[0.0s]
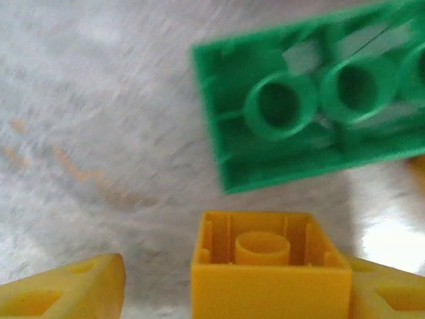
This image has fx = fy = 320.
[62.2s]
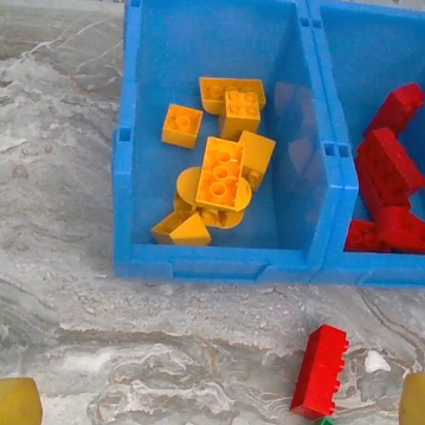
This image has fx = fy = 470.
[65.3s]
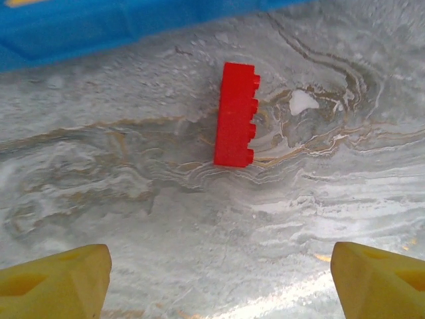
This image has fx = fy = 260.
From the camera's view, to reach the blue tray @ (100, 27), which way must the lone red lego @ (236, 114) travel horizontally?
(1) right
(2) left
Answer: (2) left
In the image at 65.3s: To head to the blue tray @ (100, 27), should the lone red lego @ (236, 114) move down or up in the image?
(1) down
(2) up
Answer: (2) up
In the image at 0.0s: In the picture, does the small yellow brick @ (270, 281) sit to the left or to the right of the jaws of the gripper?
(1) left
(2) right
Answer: (2) right
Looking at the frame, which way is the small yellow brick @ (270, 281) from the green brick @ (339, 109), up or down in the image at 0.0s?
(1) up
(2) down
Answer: (2) down
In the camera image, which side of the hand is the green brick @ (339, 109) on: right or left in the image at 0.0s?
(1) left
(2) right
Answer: (2) right
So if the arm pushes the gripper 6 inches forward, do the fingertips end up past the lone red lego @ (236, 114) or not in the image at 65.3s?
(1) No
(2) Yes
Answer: (2) Yes
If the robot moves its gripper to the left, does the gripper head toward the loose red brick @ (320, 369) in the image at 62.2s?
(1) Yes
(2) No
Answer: (2) No
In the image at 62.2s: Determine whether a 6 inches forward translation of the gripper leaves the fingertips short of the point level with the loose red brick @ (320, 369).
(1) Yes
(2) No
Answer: (1) Yes
